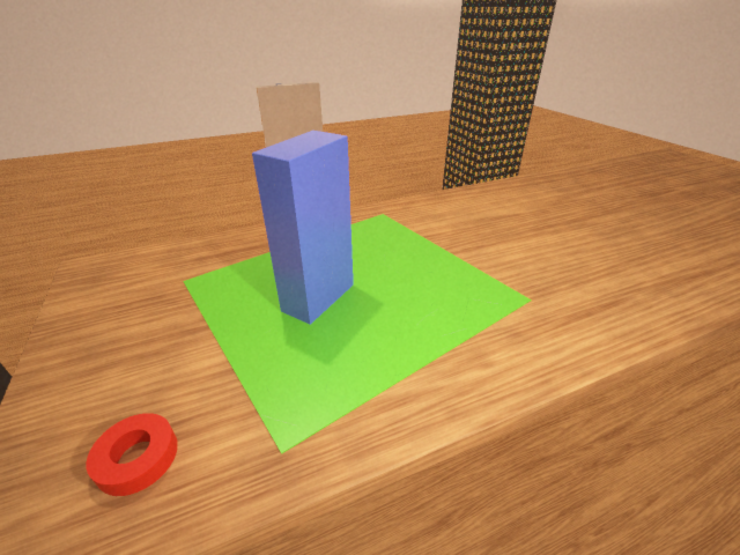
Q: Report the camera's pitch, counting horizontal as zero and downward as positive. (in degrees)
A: 35
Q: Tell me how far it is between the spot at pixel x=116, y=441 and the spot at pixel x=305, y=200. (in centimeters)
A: 28.1
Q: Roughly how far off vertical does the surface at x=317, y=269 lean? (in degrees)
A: 0
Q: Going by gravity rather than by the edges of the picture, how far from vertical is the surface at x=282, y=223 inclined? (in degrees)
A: 0
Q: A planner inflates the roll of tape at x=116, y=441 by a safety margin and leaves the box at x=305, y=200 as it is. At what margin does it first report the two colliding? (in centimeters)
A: 18.4
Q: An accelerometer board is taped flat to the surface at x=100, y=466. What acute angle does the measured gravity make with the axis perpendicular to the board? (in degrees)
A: 0
